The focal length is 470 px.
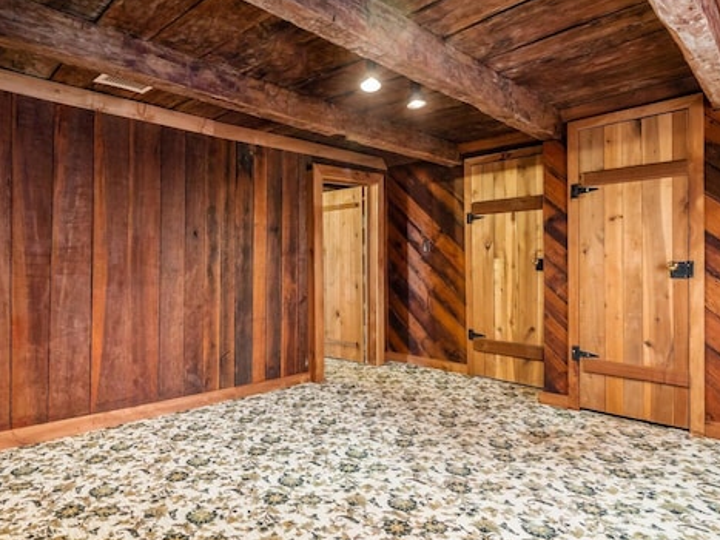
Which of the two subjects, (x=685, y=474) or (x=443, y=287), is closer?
(x=685, y=474)

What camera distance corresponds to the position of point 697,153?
114 inches

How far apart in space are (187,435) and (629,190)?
3.29 metres

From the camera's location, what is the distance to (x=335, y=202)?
5319 mm

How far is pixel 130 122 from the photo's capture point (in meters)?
3.18

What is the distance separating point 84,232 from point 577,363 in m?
3.50

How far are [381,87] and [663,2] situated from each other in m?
1.60

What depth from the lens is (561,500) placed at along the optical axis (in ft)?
6.79

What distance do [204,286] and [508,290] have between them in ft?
8.59

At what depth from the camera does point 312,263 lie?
167 inches

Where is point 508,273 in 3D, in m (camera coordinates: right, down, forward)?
(1.34, 0.03, 4.26)

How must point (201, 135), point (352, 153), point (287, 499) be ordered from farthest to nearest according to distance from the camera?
point (352, 153) > point (201, 135) > point (287, 499)

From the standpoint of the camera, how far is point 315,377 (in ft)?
13.7

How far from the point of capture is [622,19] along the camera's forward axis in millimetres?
2119

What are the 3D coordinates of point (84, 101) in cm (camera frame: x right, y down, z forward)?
(-174, -107, 296)

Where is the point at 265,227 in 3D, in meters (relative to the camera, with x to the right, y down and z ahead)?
(-0.79, -0.36, 3.95)

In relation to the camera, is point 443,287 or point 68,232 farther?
point 443,287

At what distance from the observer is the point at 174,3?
201 centimetres

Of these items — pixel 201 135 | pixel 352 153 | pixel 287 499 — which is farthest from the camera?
pixel 352 153

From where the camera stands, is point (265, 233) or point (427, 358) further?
point (427, 358)

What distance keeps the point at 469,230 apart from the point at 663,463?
2.54m

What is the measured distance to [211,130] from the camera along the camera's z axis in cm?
356

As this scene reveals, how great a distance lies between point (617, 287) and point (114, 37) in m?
3.36
